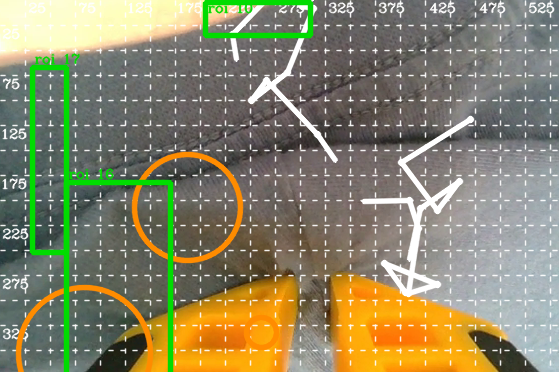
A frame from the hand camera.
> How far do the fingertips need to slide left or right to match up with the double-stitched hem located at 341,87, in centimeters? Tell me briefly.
0.7 cm right.
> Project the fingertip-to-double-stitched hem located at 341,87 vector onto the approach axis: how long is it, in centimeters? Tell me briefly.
Around 0.8 cm forward.
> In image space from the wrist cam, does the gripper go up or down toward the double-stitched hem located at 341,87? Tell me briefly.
It's up.
